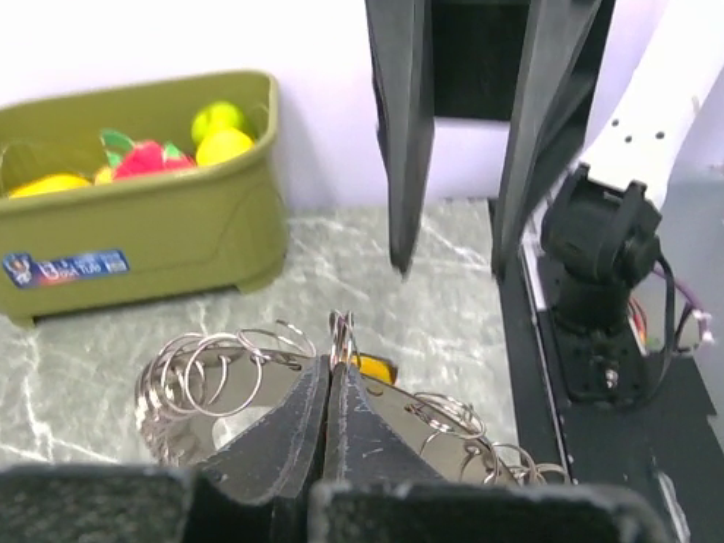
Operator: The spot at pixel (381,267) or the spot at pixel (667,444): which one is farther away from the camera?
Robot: The spot at pixel (381,267).
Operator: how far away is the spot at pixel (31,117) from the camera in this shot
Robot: Roughly 728mm.
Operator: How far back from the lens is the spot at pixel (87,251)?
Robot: 567mm or so.
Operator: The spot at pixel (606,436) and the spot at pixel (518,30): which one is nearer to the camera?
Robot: The spot at pixel (518,30) is nearer.
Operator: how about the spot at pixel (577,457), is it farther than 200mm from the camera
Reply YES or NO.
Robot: YES
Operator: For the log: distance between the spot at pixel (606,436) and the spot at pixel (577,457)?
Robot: My estimate is 31mm.
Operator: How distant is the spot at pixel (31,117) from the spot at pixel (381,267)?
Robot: That's roughly 484mm.
